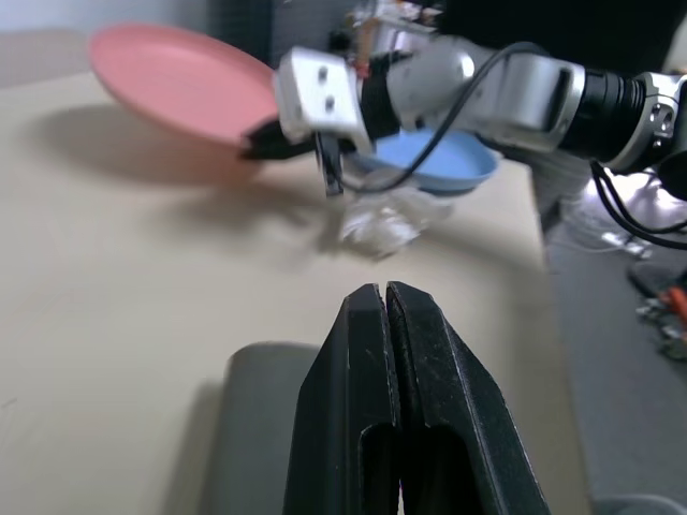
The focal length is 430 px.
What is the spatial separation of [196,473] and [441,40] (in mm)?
292

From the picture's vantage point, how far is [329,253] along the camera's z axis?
1.061ft

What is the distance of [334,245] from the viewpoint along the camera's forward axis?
334mm

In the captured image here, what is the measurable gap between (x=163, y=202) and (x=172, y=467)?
220 millimetres

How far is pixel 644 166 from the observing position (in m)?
0.286

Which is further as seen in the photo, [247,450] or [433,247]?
[433,247]

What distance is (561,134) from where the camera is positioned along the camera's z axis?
0.906 feet

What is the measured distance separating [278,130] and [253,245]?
3.39 inches

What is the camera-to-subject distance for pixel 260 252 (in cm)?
30.7

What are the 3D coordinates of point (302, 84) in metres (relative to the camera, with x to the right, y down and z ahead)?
(-0.026, -0.112, 0.267)

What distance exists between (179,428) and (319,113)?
19.9 centimetres

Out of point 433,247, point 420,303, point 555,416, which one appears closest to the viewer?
point 420,303

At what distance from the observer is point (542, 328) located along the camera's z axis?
0.297m

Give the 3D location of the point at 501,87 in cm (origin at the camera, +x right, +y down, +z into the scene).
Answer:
(10.3, -11.3, 27.5)

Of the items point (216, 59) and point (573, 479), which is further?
point (216, 59)

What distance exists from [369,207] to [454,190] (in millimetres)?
169

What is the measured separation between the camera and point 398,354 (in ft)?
0.229

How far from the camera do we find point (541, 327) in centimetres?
29.8

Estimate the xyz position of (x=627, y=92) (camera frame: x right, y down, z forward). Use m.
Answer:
(0.182, -0.108, 0.268)

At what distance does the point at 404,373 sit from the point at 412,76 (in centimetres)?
26.5

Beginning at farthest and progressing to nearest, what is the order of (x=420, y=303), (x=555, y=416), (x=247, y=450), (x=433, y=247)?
(x=433, y=247), (x=555, y=416), (x=247, y=450), (x=420, y=303)

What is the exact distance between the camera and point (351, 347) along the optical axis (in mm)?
69

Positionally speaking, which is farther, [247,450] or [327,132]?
[327,132]
